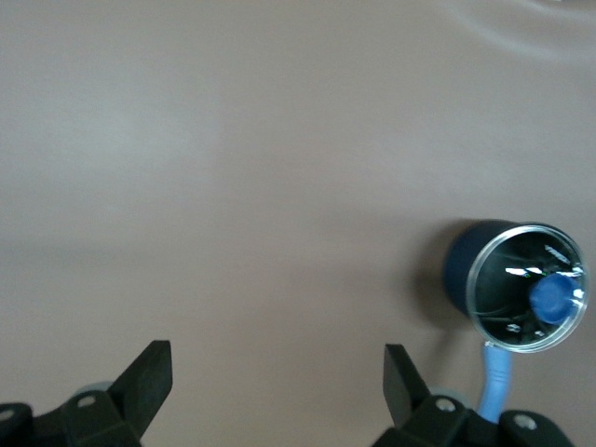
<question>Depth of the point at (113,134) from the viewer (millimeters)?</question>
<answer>482</answer>
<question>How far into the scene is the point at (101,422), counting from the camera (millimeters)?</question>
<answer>99</answer>
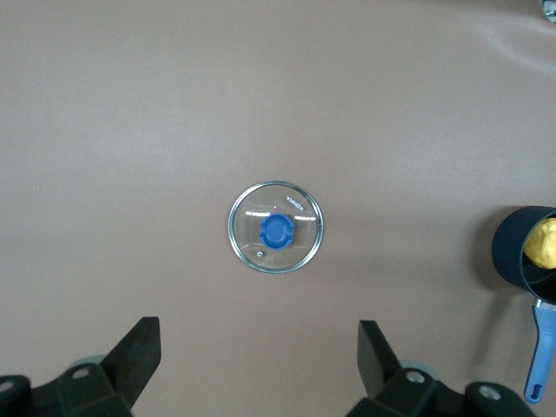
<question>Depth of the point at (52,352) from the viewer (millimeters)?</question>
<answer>627</answer>
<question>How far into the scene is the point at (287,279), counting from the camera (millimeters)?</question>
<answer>631</answer>
